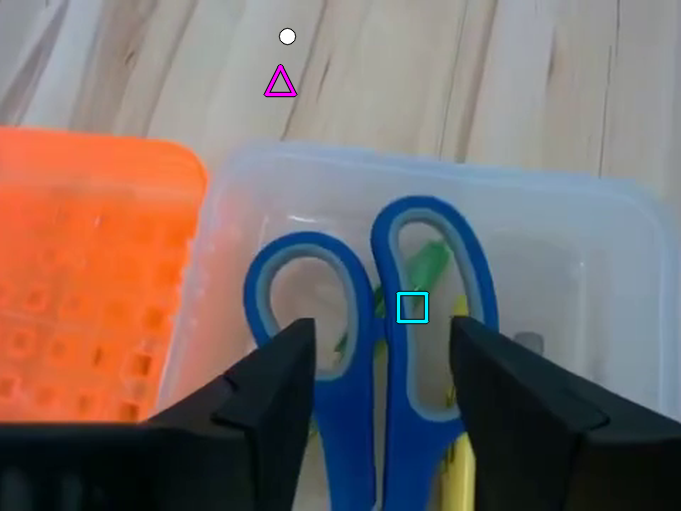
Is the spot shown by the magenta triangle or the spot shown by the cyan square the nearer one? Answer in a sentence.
The spot shown by the cyan square is closest.
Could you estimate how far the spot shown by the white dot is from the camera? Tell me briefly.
Depth: 199mm.
